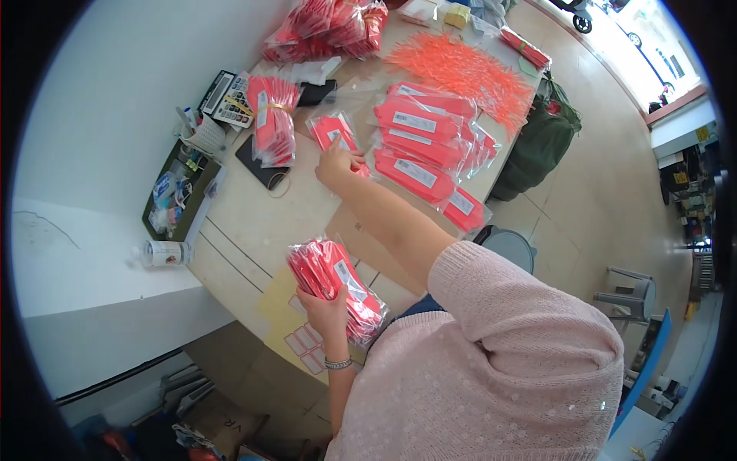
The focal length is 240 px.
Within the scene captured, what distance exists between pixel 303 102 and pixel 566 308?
24.68 inches

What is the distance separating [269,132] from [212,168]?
23.3 centimetres

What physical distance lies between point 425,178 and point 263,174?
38.3cm

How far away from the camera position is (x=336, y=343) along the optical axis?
369 mm

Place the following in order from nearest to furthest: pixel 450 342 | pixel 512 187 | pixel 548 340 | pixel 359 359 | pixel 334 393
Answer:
pixel 548 340 < pixel 450 342 < pixel 334 393 < pixel 359 359 < pixel 512 187

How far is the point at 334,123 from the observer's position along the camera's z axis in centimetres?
51.6

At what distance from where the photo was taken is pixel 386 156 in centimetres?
51.2

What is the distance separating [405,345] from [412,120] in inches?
17.97

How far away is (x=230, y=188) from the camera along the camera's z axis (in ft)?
1.75

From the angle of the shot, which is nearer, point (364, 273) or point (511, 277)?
point (511, 277)

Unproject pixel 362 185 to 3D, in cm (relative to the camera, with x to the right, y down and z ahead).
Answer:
(-1.4, -6.5, 33.6)

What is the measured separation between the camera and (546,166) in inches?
31.01

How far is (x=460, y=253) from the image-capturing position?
218mm

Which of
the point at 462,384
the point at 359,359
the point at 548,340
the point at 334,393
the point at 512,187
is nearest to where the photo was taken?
the point at 548,340

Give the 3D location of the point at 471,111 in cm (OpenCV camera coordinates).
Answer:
(25.1, -30.5, 50.5)

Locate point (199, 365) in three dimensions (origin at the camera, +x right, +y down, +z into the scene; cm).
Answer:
(-147.2, 114.3, 134.5)

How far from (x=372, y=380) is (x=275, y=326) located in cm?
33.9

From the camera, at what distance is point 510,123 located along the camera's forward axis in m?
0.53

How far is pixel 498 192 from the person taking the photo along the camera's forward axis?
44.65 inches

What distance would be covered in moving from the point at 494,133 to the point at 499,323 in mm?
547

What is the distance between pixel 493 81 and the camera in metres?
0.54

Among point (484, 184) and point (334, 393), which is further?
point (484, 184)

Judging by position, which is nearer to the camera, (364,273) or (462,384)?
(462,384)
